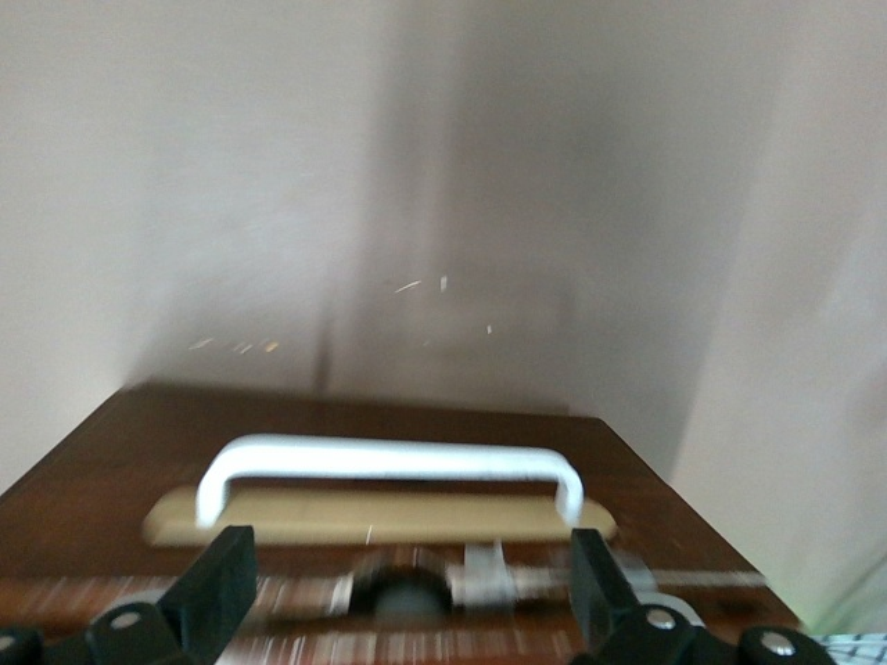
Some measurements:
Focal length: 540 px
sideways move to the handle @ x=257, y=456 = Left by 66 mm
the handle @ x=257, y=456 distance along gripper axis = 51 mm
